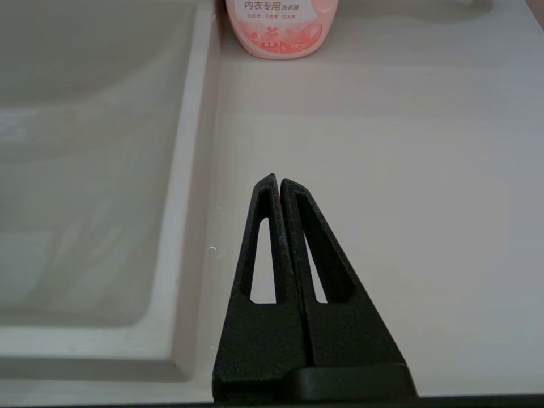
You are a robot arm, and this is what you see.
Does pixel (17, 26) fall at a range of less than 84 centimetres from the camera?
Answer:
Yes
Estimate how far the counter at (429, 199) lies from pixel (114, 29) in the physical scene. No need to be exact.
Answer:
34 centimetres
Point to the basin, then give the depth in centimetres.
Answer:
(60, 169), 37 centimetres
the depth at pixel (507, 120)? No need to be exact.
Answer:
36 centimetres
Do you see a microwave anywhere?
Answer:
No
